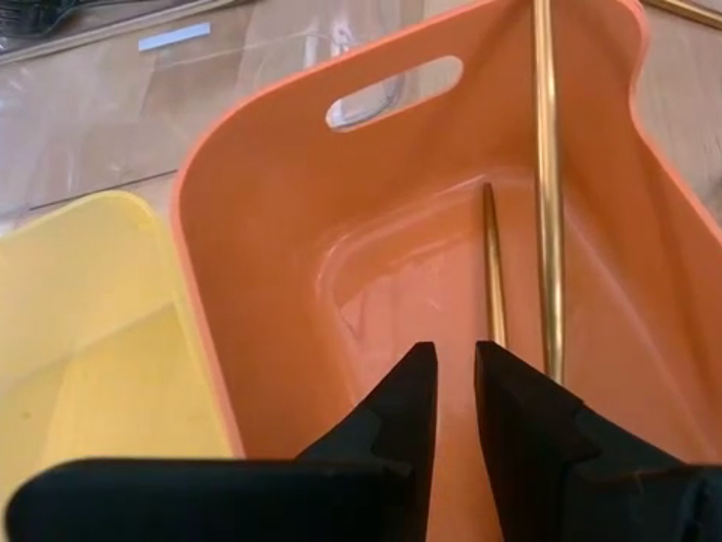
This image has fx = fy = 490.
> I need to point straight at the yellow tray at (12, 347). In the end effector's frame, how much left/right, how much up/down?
Left by 15.6 cm and down by 3.0 cm.
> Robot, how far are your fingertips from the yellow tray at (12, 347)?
17.1 cm.
